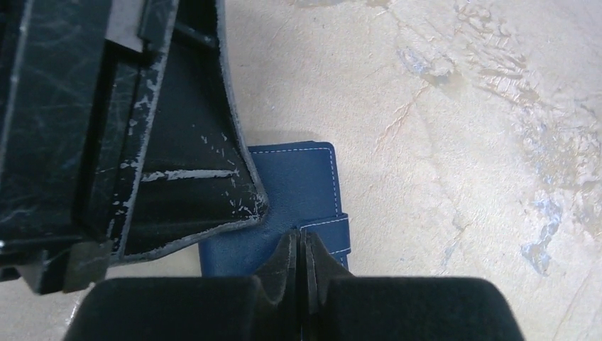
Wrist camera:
Depth estimate for point <422, 180>, please. Report lengths in mm. Answer in a sentence. I'd say 206 millimeters.
i need the depth for the snap strap at <327, 230>
Report lengths in mm. Answer in a sentence. The depth is 164 millimeters.
Quick one: depth of point <450, 122>? Report lengths in mm. Tell me briefly. 215 millimeters, roughly.
